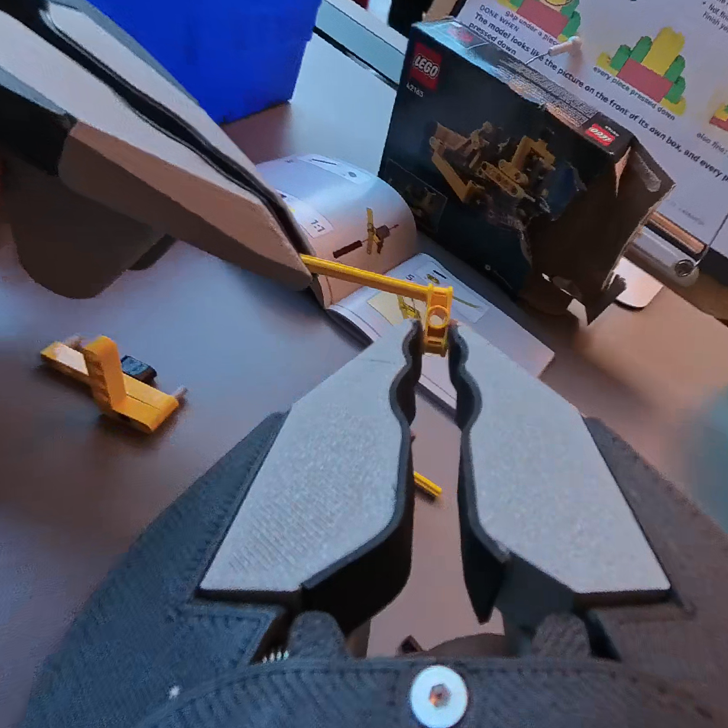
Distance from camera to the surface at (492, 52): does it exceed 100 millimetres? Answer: Yes
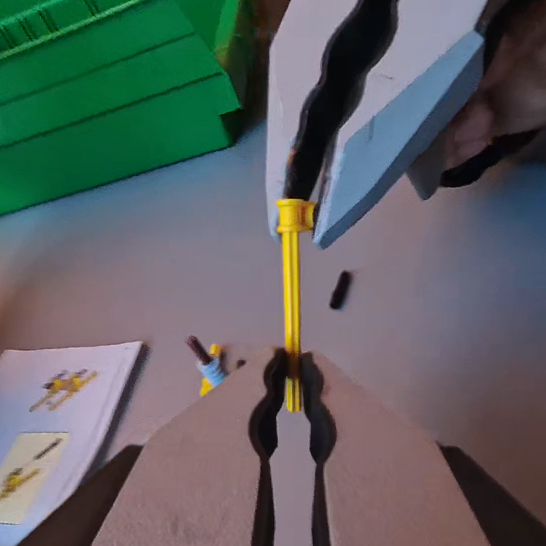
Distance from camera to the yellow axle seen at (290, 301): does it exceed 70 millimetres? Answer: Yes
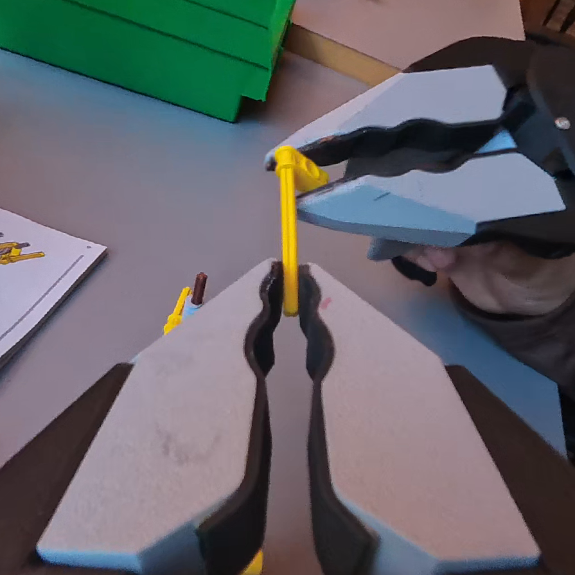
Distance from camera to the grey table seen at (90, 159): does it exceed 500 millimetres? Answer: No
